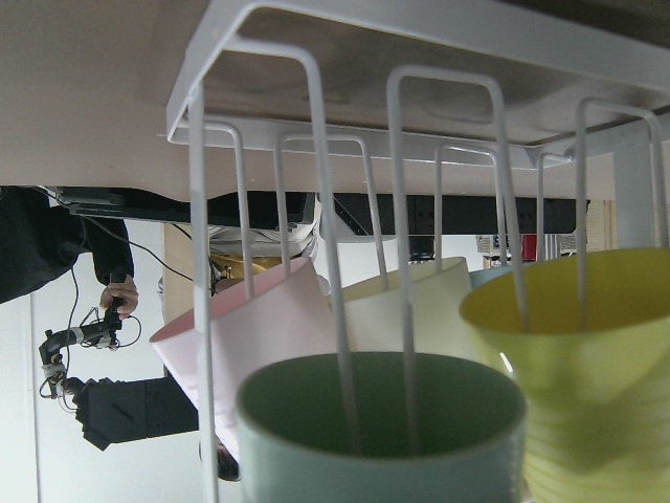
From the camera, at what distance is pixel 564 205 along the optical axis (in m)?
0.657

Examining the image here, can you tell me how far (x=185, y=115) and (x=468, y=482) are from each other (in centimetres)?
16.0

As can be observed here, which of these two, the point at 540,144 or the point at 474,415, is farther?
the point at 540,144

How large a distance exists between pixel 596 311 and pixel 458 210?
1.401ft

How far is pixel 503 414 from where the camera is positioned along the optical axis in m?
0.127

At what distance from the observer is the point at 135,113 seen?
0.719ft

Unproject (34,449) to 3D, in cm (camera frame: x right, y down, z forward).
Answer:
(-129.5, 83.6, 208.0)

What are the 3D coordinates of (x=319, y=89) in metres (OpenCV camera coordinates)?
(-0.004, -0.045, 0.132)

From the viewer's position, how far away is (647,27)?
14.6 centimetres

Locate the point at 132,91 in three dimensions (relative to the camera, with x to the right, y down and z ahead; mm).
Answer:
(-80, -64, 191)

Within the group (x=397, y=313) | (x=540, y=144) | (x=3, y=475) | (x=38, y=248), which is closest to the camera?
(x=397, y=313)

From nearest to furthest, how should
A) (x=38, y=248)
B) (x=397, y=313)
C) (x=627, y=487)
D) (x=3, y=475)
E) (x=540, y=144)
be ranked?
(x=627, y=487) < (x=397, y=313) < (x=540, y=144) < (x=38, y=248) < (x=3, y=475)

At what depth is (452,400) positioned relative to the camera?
14.7 centimetres

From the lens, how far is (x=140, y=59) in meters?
0.160

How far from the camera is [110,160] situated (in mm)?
325

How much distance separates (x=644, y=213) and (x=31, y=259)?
1433mm

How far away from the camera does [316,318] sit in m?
0.193

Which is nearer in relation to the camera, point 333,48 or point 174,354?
point 333,48

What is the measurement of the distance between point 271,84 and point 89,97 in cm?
7.6

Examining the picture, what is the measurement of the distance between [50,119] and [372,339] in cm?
17.8

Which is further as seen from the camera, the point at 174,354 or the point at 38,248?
the point at 38,248

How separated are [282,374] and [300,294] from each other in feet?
0.145

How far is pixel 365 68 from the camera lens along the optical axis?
6.76 inches
